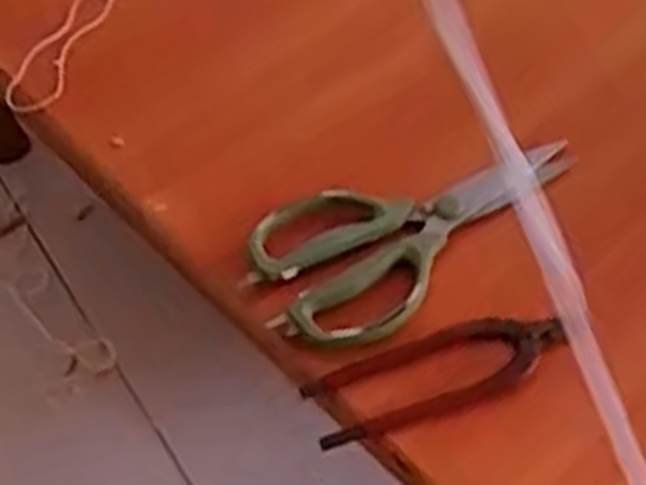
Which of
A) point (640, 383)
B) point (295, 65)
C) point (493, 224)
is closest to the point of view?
point (640, 383)

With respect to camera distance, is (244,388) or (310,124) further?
(244,388)

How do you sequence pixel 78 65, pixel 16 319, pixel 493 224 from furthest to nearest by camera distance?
pixel 16 319 > pixel 78 65 > pixel 493 224

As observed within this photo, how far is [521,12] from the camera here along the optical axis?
0.790 meters

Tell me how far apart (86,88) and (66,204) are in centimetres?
29.3

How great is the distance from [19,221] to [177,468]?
0.330 m

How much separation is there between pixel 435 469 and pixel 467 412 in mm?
34

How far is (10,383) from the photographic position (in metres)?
0.933

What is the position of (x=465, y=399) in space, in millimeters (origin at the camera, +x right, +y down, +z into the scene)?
(76, 84, 594)

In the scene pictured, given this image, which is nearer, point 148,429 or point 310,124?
point 310,124

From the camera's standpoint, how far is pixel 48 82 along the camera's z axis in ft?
2.637

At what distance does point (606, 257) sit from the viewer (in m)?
0.648

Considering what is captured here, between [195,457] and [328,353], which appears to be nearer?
[328,353]

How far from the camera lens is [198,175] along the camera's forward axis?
0.687m

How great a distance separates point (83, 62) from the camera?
831mm

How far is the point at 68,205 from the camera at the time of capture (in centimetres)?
108.4

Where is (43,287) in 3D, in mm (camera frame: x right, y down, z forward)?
(-245, 40, 1005)

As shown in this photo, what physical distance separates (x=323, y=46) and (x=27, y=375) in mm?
389

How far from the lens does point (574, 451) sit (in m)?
0.558

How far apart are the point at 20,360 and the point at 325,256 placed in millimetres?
394

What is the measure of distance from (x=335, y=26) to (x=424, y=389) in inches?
10.73

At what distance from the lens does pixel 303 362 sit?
24.26 inches

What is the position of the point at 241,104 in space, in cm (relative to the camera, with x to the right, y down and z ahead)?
(-5.2, -8.9, 73.0)
